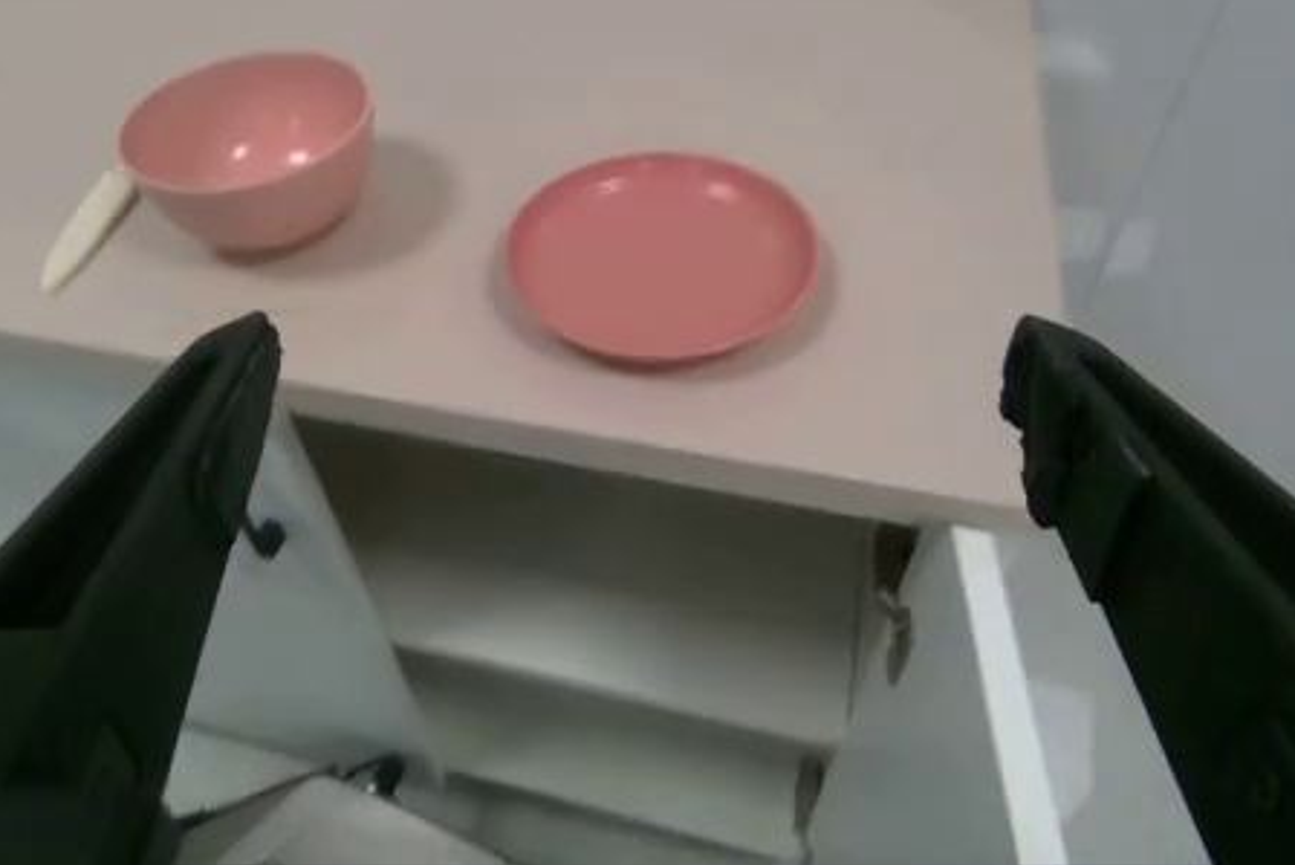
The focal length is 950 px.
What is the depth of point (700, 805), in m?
0.922
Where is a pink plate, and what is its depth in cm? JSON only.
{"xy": [660, 241], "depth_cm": 53.5}
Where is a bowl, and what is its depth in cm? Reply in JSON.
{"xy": [250, 134], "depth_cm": 59.1}
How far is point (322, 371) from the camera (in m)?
0.488
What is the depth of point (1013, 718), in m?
0.362
